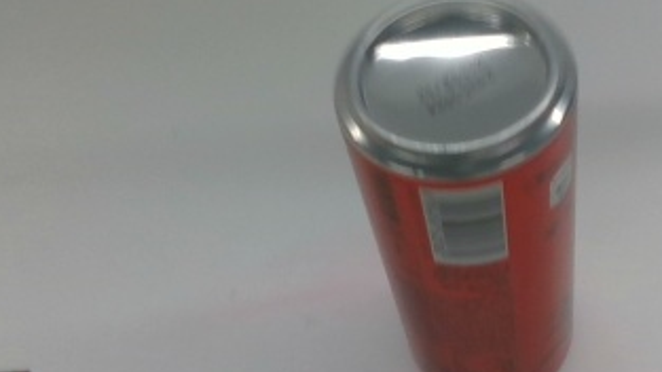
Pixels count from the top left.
What's the distance from my viewpoint to the red can @ (460, 195), in m? No need to be exact. Number only.
0.22

Looking at this photo, what's the depth of point (379, 70), in m? No need to be exact. Number only.
0.23

Can you measure the red can @ (460, 195) to point (53, 117), in m? No need to be exact. Number only.
0.27

Estimate how far from the lens point (53, 117) is. Give it in m. No need to be exact. Number only.
0.44

Not the pixel distance, the real one: how far is point (379, 70) from point (159, 301), in m? No need to be exact. Number only.
0.18

Am I right that point (527, 79) is closer to the camera than point (356, 214), or not?
Yes

